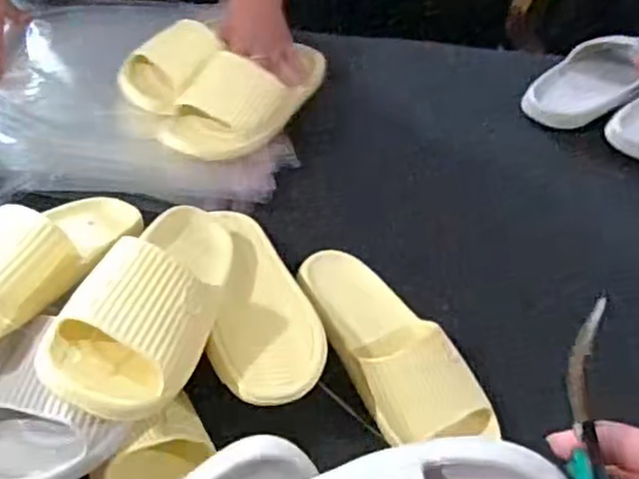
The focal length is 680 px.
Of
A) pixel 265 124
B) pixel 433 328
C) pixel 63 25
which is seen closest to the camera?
pixel 433 328

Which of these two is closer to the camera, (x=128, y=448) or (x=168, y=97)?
(x=128, y=448)

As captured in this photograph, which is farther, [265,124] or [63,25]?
[63,25]

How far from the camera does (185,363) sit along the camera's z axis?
500 millimetres

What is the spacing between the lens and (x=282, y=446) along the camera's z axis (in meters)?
0.442

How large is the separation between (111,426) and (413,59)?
0.728 metres

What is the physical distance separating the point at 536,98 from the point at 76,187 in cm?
64.3

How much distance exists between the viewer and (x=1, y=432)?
49.5cm

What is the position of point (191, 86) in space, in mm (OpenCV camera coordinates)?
(-150, -178, 773)

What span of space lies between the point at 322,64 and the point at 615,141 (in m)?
0.386

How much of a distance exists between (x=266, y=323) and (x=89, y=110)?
38.3 centimetres

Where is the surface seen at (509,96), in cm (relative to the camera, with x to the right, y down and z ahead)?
(24.8, -19.8, 101.3)

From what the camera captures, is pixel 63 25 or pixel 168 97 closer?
pixel 168 97

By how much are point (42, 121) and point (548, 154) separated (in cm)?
67.7

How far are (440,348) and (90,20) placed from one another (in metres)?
0.641

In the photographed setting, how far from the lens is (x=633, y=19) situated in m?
1.311

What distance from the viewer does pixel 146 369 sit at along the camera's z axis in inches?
19.58

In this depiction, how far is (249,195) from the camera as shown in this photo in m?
0.762

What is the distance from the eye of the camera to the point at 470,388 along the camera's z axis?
2.123ft

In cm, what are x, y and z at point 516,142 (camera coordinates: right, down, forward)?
(25.9, -13.5, 102.2)

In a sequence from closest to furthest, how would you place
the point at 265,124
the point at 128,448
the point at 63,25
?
the point at 128,448, the point at 265,124, the point at 63,25

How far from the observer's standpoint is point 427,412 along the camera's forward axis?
632mm

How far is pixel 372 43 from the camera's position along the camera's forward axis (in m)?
1.025
